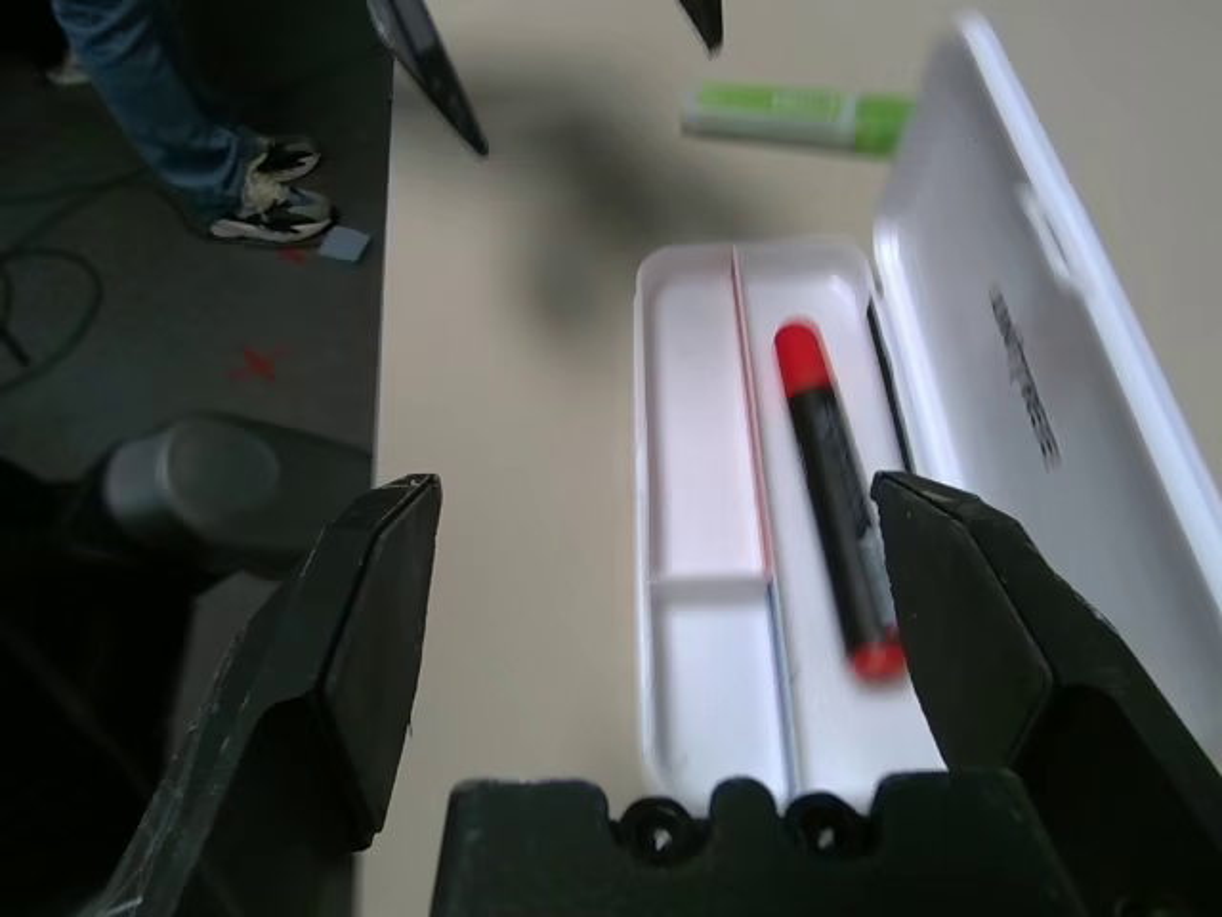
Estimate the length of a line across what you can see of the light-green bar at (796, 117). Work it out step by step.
Physical size ≈ 2.7 cm
Endpoints: (795, 146), (799, 88)
Size in pixels = √((799 − 795)² + (146 − 88)²) = 58 px
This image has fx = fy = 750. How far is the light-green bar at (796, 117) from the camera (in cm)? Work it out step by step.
Depth = focal length × physical size ÷ size in pixels = 750 × 2.7 ÷ 58 = 34.9 cm
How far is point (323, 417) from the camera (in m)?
1.190
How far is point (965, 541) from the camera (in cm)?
9.4
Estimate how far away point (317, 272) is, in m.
1.362
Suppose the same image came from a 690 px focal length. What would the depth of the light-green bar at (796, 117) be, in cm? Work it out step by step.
Depth = focal length × physical size ÷ size in pixels = 690 × 2.7 ÷ 58 = 32.1 cm
